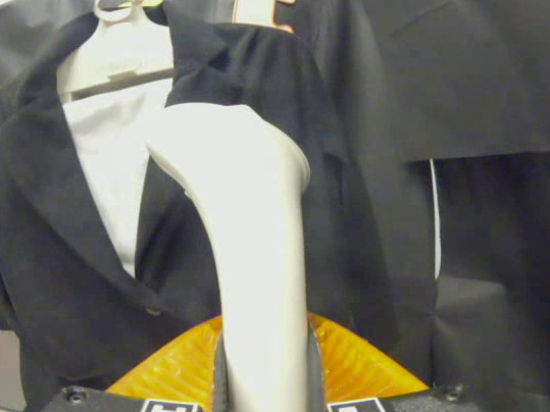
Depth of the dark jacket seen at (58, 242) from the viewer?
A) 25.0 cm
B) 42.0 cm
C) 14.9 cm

A)

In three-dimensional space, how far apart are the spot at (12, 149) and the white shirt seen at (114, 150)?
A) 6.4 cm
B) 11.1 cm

B)

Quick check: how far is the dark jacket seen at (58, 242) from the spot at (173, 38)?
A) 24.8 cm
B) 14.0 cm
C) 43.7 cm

A)

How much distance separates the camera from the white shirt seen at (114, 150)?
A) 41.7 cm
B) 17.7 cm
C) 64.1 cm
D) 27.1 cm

D)

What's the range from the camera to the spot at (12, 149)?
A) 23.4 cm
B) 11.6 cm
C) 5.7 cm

A)

